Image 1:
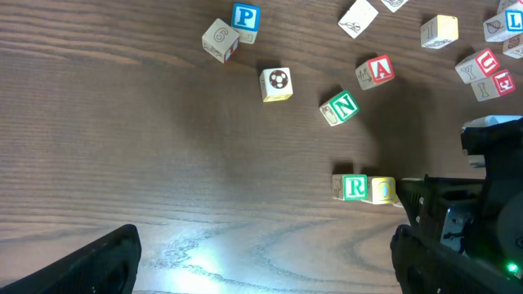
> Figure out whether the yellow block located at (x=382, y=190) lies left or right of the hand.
right
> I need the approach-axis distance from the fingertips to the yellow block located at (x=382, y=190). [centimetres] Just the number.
18.3
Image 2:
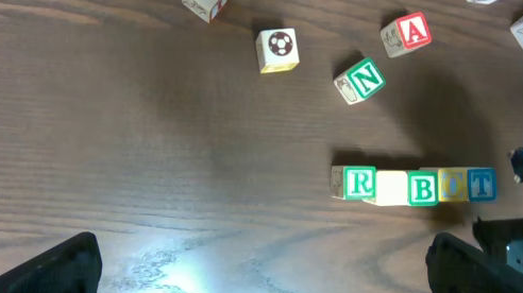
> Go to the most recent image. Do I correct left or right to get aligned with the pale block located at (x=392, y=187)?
right
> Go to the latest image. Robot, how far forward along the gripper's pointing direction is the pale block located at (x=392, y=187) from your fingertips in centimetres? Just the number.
17.9
